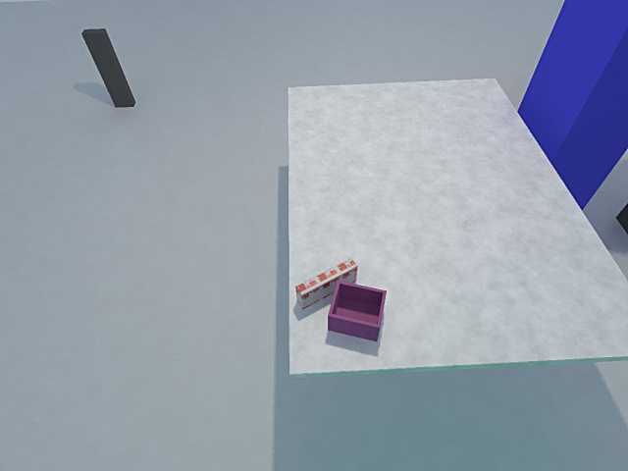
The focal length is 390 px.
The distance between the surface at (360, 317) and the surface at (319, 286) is 0.16 metres.
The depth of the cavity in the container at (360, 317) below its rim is 0.08 metres.
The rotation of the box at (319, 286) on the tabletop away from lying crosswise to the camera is 31°.
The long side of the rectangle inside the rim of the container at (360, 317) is 0.13 metres.
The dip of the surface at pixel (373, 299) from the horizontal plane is 89°.
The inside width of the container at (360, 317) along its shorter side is 0.10 metres.
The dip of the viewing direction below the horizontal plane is 50°.
